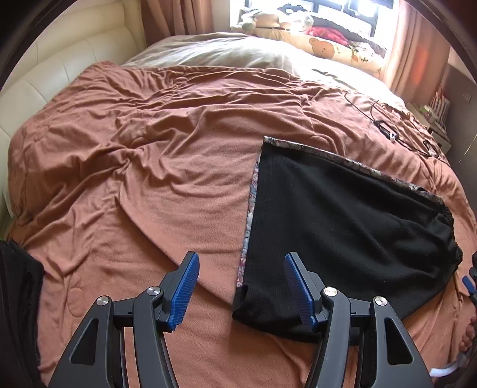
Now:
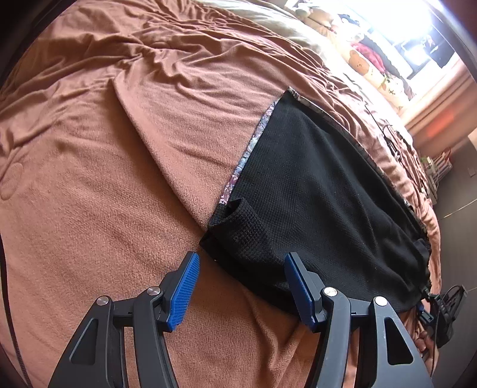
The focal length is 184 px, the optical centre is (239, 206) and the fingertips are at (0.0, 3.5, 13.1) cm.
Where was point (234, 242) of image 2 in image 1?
[250, 315]
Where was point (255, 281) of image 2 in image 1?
[275, 329]
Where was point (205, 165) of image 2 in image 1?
[219, 257]
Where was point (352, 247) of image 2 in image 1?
[358, 273]
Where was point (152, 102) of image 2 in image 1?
[159, 213]
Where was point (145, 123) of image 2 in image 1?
[162, 238]
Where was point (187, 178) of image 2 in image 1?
[210, 275]
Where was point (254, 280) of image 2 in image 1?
[275, 329]
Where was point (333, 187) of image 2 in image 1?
[331, 226]
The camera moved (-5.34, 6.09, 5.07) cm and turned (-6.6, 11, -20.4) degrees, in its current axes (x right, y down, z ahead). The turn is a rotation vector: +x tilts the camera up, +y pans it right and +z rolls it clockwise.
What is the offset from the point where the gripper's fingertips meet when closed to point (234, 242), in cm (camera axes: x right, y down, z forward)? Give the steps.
In image 1: (250, 315)
Lens distortion: large, but it mostly cancels out here
Without the rotation = (250, 315) rotated by (6.6, -11, 20.4) degrees = (182, 282)
Shift in x = 182 - 234 = -52 px
Pixels from centre = 182 - 239 = -57 px
Depth = (focal length * move right - pixels from centre * move ahead) / shift = (184 * (-5.34) - (-57) * 5.07) / (-52) = (-982.56 - (-288.99)) / (-52) = -693.57 / (-52) = 13.3 cm
Right of the camera = (x - centre x) * depth / focal length = (234 - 239) * 13.3 / 184 = -0.4 cm
Down from the camera = (y - centre y) * depth / focal length = (242 - 206) * 13.3 / 184 = 2.6 cm
Offset = (right, down, depth) - fingertips = (-0.4, 2.6, 13.3) - (0.0, 3.5, 13.1) = (-0.4, -0.9, 0.2) cm
Would closing now pinch that exact spot? yes
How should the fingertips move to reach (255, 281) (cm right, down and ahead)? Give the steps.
In image 1: (275, 329)
Lens distortion: large, but it mostly cancels out here
Without the rotation = (275, 329) rotated by (6.6, -11, 20.4) degrees = (200, 299)
Shift in x = 200 - 255 = -55 px
Pixels from centre = 200 - 239 = -39 px
Depth = (focal length * move right - pixels from centre * move ahead) / shift = (184 * (-5.34) - (-39) * 5.07) / (-55) = (-982.56 - (-197.73)) / (-55) = -784.83 / (-55) = 14.3 cm
Right of the camera ≈ 1.3 cm
Down from the camera ≈ 6.1 cm
Offset = (right, down, depth) - fingertips = (1.3, 6.1, 14.3) - (0.0, 3.5, 13.1) = (1.3, 2.6, 1.2) cm
Would closing now pinch that exact spot? no
